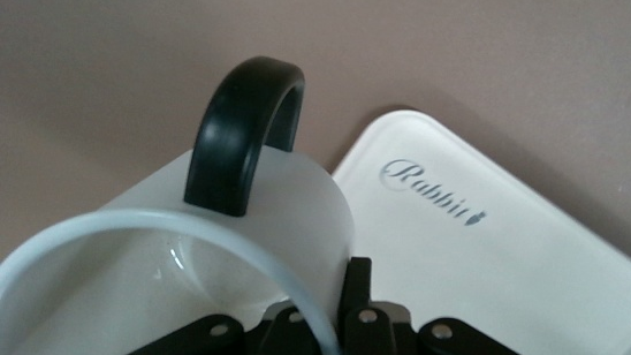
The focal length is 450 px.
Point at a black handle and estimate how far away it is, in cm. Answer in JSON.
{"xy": [255, 106], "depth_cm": 10.9}
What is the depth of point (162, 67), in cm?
31.5
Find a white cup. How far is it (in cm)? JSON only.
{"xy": [119, 274], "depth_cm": 15.2}
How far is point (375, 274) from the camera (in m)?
0.35
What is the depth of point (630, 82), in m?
0.32
